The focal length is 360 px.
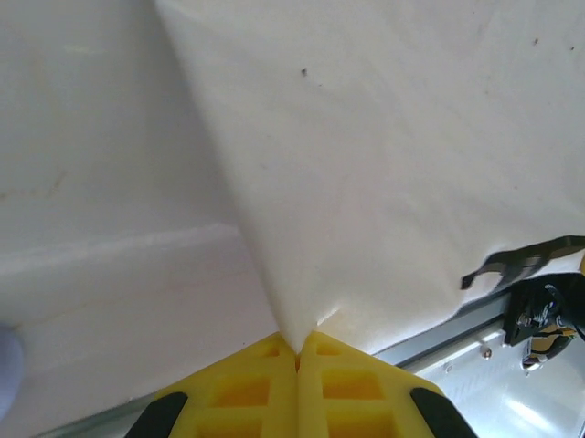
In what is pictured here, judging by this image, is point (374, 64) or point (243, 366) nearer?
point (243, 366)

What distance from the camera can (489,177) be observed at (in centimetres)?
23.4

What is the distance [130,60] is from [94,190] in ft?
0.159

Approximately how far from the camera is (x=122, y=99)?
127 mm

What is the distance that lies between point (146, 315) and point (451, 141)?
0.195 meters

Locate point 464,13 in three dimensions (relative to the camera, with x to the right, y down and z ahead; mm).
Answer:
(98, -117, 202)

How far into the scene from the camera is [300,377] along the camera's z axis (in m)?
0.068

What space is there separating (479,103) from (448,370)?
0.226 metres

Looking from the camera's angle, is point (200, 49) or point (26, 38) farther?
point (200, 49)

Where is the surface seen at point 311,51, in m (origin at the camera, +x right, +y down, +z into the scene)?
(0.008, -0.075, 0.161)

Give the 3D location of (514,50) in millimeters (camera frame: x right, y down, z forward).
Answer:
(145, -110, 233)

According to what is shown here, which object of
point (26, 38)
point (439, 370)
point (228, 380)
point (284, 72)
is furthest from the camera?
point (439, 370)

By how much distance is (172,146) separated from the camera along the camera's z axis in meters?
0.141

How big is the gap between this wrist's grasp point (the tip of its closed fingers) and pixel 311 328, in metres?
0.007

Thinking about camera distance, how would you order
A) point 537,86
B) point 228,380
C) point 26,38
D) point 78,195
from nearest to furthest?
point 228,380, point 26,38, point 78,195, point 537,86

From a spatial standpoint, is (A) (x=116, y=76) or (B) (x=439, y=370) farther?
(B) (x=439, y=370)

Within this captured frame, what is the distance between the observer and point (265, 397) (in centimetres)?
7.0

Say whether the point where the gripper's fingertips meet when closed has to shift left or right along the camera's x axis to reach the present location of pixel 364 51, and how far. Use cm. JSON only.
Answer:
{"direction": "right", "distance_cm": 3.3}

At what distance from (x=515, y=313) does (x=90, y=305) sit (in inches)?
14.26

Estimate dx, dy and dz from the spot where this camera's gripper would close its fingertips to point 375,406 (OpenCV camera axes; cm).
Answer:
(1.2, -0.4, -3.5)

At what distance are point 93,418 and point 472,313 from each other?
287mm

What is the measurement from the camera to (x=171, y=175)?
14.5cm

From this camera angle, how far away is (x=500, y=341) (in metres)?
0.359

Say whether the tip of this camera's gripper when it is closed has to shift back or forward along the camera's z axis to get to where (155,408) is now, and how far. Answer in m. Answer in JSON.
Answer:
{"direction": "back", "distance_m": 0.035}

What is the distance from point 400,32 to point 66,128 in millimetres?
161

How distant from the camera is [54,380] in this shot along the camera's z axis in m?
0.146

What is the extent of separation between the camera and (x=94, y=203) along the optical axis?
13.4 centimetres
